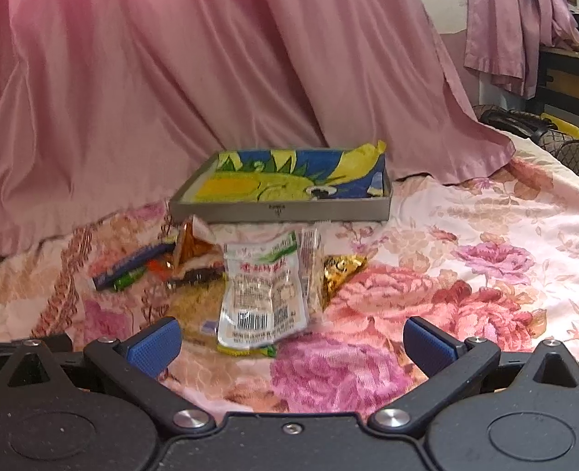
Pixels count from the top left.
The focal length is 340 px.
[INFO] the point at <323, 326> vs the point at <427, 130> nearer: the point at <323, 326>
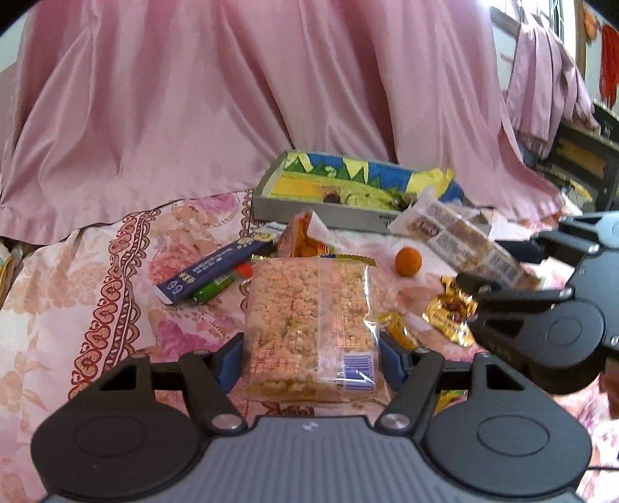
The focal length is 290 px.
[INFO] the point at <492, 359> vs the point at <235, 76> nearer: the point at <492, 359>
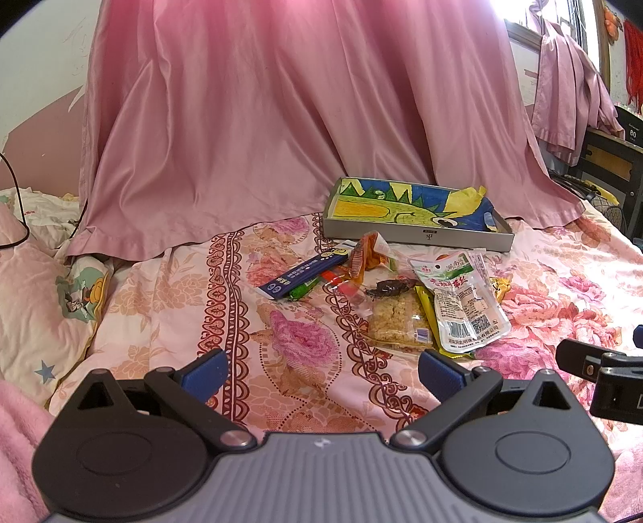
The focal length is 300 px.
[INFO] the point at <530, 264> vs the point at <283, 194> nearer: the point at <530, 264>
